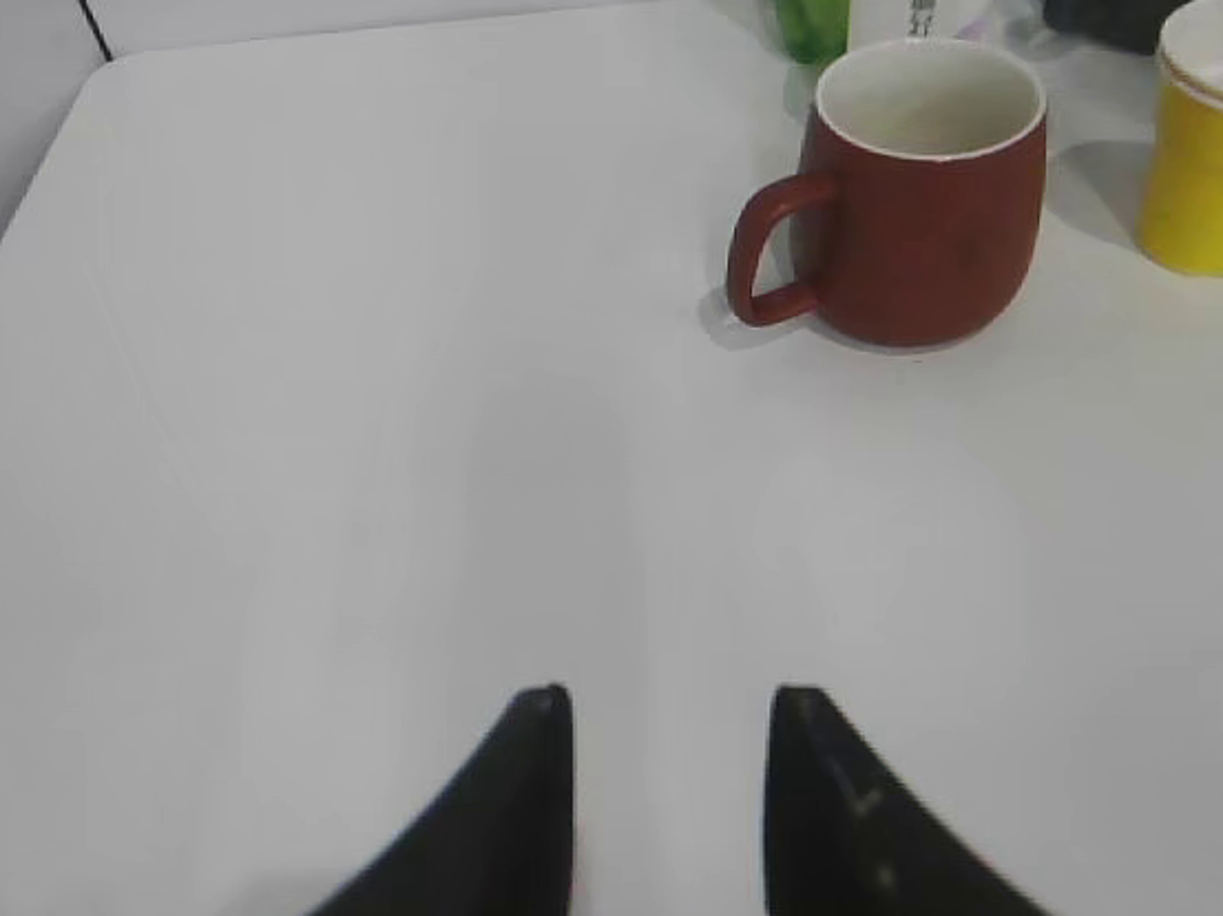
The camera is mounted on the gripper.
1. Is the cup @ column 912, row 202 too wide for the fingers, given they open to 20 cm? (Y/N)
N
2. Camera directions only: what left/right, up/down and forward/back move takes the cup @ column 912, row 202 to the handle @ column 788, row 195? No need to be exact.
left by 4 cm, then up by 0 cm, then forward by 1 cm
